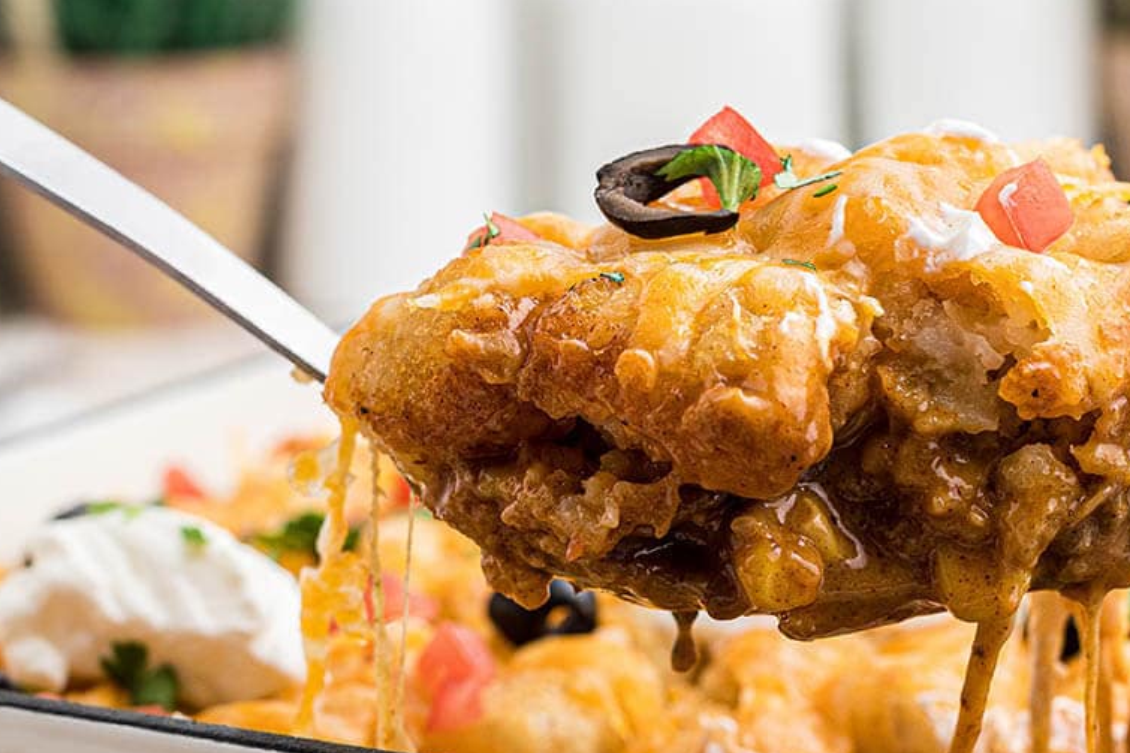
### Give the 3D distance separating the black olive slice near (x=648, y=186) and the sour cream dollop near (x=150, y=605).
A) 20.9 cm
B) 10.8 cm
B)

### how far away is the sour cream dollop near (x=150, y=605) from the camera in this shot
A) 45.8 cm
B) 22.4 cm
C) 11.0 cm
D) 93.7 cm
A)

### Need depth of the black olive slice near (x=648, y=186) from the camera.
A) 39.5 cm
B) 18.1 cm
A)

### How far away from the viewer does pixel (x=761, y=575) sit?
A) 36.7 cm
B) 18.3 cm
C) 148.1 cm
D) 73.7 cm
A)

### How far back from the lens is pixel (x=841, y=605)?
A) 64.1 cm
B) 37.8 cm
B)

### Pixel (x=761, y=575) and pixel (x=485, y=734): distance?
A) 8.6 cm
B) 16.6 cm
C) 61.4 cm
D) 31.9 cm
A)

